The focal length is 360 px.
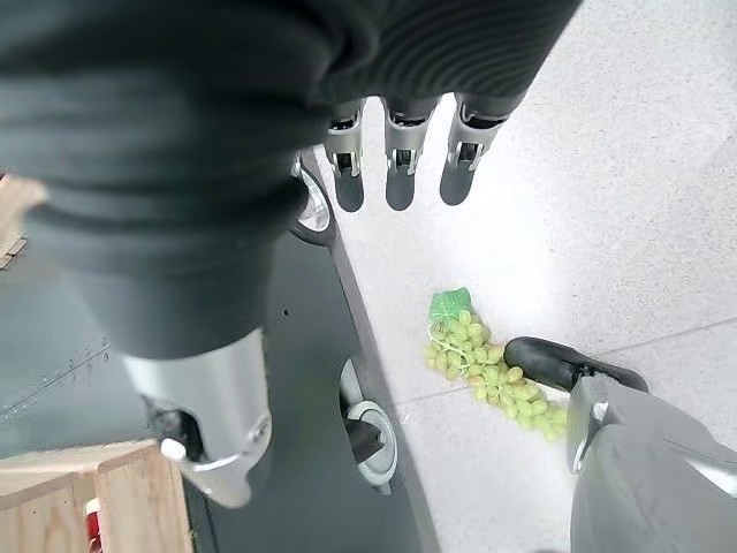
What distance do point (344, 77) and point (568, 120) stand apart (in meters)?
0.61

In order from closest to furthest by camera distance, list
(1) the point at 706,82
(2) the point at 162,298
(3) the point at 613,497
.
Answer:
1. (2) the point at 162,298
2. (3) the point at 613,497
3. (1) the point at 706,82

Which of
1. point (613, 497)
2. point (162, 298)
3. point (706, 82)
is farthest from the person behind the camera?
point (706, 82)

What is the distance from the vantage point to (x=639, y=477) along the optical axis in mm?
243

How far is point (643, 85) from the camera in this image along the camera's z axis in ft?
1.64

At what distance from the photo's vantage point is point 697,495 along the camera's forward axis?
23.1 cm

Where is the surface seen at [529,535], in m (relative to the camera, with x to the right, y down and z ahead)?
(0.274, 0.370, 0.565)

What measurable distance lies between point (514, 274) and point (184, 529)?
543mm

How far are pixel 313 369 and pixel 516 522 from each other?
1.307 ft

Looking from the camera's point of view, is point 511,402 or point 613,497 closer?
point 613,497

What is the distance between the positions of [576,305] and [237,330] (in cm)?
58.7

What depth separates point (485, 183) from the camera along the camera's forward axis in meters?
0.60

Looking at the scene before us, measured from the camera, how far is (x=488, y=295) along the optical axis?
23.42 inches

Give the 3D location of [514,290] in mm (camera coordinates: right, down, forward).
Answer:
(257, -6, 577)

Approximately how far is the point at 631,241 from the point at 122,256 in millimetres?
623

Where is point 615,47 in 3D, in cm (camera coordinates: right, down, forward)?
(37.5, -35.1, 51.6)

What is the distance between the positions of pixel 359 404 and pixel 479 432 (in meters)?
0.20

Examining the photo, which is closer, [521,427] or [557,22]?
[557,22]

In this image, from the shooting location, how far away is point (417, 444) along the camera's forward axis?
651mm

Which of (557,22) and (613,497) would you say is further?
(613,497)

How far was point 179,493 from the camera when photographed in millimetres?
368

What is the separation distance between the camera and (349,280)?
714 millimetres

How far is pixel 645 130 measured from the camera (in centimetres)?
50.0
